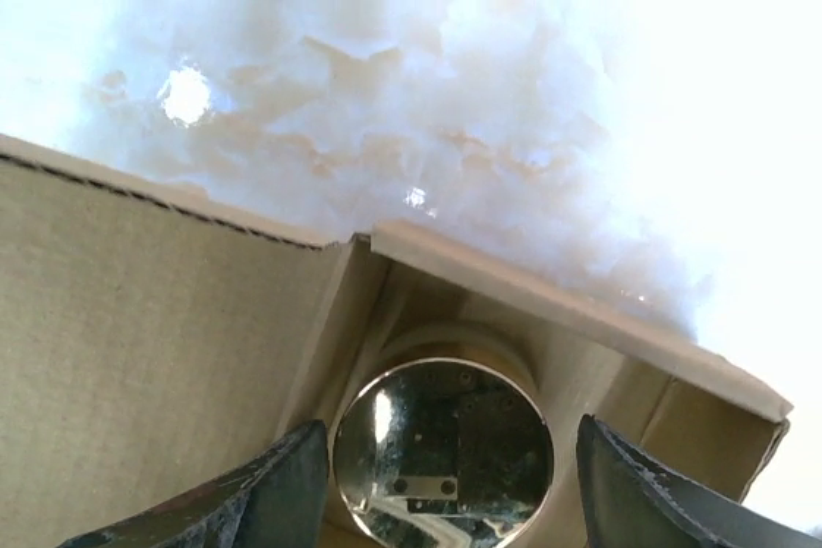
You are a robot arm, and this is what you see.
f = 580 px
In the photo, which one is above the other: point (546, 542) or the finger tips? the finger tips
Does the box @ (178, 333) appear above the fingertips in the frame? yes
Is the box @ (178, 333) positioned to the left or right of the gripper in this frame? left
